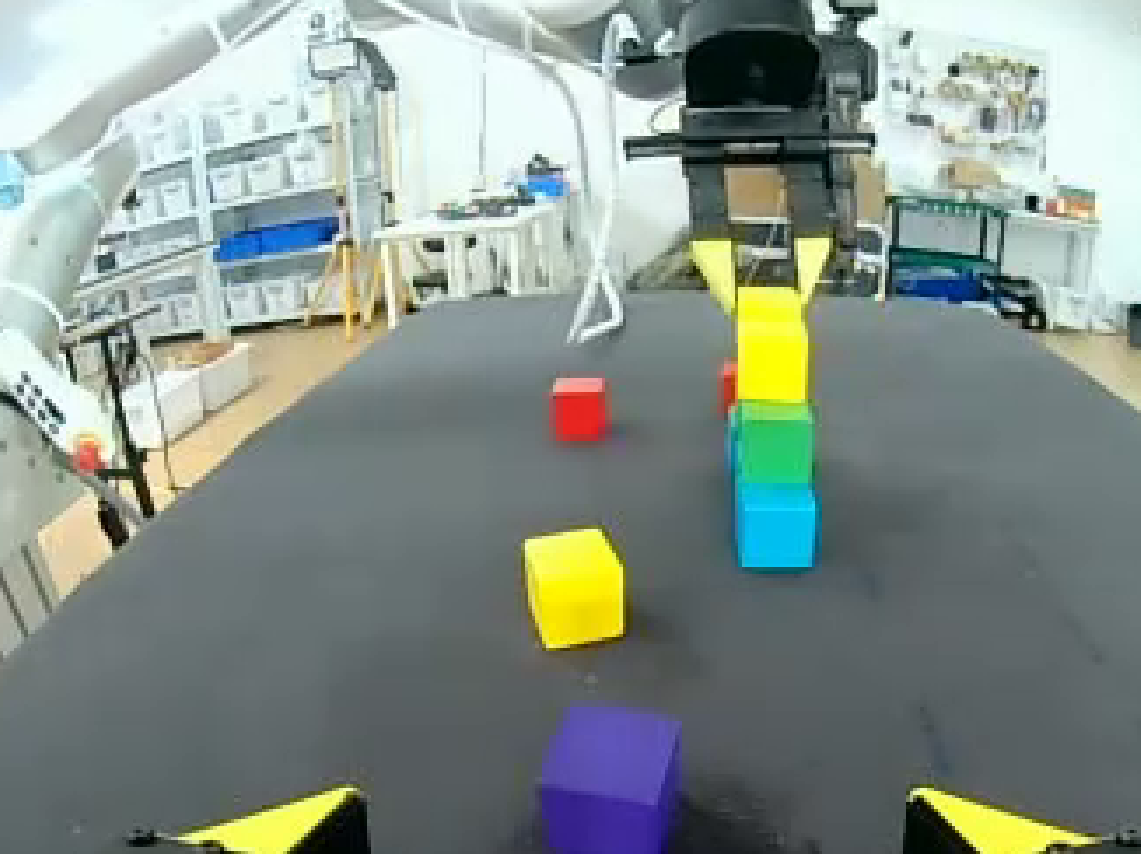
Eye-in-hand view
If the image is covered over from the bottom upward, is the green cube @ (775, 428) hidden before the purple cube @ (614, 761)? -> no
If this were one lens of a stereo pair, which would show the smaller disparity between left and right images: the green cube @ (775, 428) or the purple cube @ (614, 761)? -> the green cube
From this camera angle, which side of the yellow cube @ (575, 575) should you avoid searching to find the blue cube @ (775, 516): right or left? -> left
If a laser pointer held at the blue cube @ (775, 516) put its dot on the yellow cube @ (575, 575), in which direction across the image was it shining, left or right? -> left
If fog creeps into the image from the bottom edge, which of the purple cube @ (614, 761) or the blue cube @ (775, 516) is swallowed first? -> the purple cube
